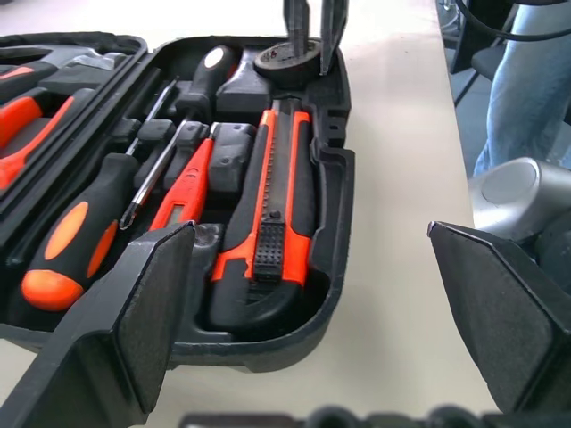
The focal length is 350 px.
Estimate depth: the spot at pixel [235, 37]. 26.9 centimetres
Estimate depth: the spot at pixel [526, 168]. 36.9 centimetres
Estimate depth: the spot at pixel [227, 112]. 21.9 centimetres
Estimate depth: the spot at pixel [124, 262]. 7.1 centimetres
